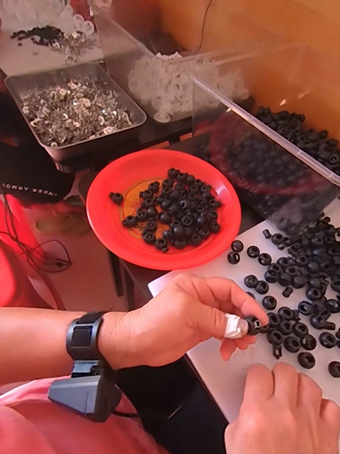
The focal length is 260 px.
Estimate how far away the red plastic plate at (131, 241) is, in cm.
41.7
